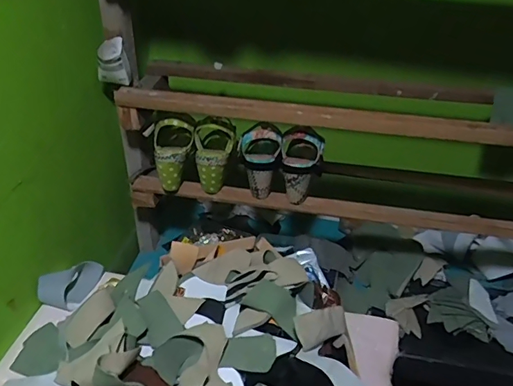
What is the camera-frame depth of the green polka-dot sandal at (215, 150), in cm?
89.6
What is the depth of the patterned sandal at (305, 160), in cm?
87.6
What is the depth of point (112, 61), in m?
0.822
